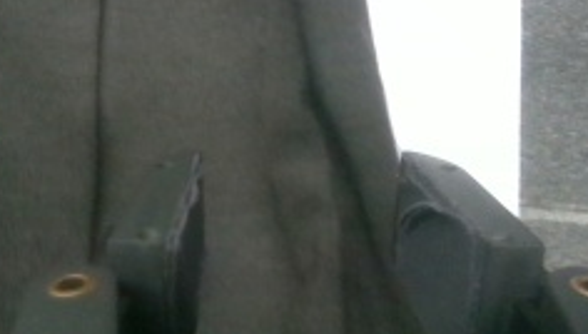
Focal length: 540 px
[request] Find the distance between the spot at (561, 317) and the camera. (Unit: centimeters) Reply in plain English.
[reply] The estimated depth of the spot at (561, 317) from the camera is 6.6 centimeters.
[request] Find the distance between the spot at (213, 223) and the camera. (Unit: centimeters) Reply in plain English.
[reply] The estimated depth of the spot at (213, 223) from the camera is 13.4 centimeters.
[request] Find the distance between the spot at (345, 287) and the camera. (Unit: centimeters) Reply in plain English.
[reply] The estimated depth of the spot at (345, 287) from the camera is 13.0 centimeters.
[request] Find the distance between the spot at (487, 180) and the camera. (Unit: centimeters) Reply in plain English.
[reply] The estimated depth of the spot at (487, 180) from the camera is 15.1 centimeters.
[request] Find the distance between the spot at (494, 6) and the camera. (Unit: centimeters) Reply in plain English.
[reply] The estimated depth of the spot at (494, 6) from the camera is 15.9 centimeters.
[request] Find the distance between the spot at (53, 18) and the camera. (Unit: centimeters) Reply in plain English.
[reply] The estimated depth of the spot at (53, 18) from the camera is 14.9 centimeters.
